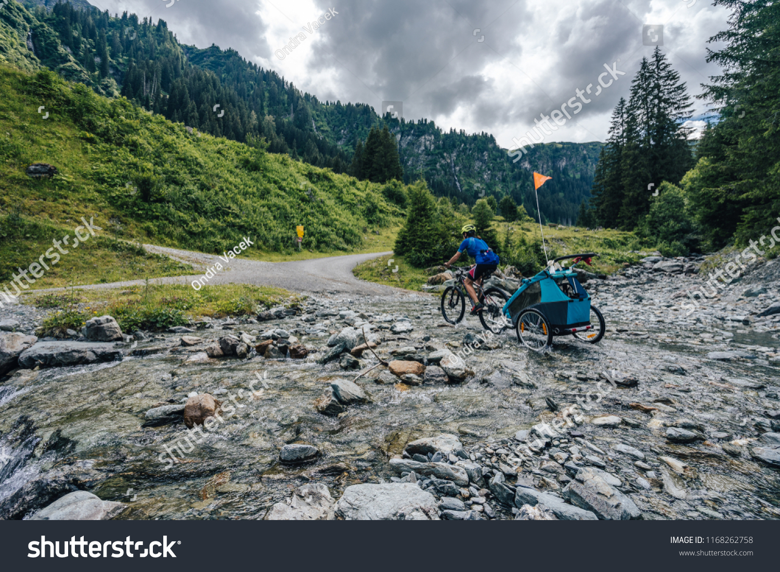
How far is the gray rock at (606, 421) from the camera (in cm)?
356.4
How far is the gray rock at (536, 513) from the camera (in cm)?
219.7
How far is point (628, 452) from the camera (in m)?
2.98
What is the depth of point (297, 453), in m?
3.00
